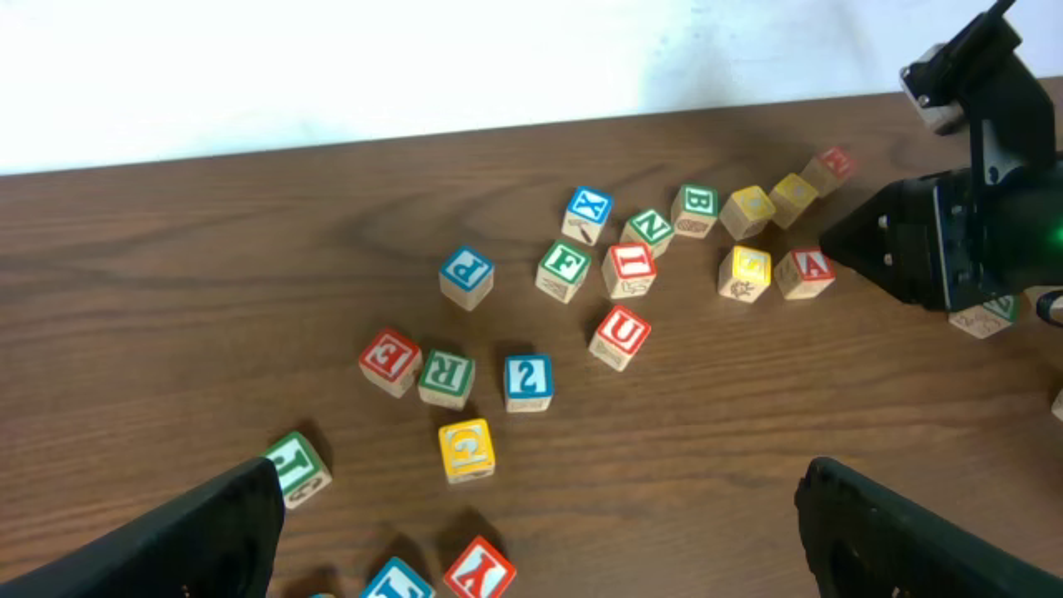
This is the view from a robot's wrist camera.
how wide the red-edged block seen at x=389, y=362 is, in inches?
About 1.5in, judging by the image.

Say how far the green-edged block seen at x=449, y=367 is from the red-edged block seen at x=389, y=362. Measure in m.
Estimated: 0.039m.

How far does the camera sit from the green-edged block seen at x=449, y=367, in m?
Depth: 0.353m.

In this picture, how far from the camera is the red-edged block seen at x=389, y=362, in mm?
350mm or so.

